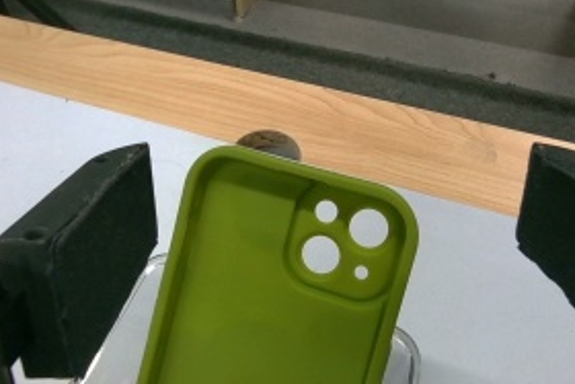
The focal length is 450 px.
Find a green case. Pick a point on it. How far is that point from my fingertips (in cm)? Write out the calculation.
Where the fingertips would meet: pixel (332, 162), depth ≈ 11.2 cm
Green case: pixel (263, 319), depth ≈ 14.7 cm
Forward = object depth − fingertip depth = 14.7 − 11.2 = 3.5 cm
Right of the fingertips ≈ -2.0 cm
Down from the fingertips ≈ 5.4 cm
Distance = √(forward² + right² + down²) = √(3.5² + (-2.0)² + 5.4²) = 6.7 cm
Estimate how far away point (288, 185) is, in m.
0.146
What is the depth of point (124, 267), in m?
0.085
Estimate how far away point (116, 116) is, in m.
0.311
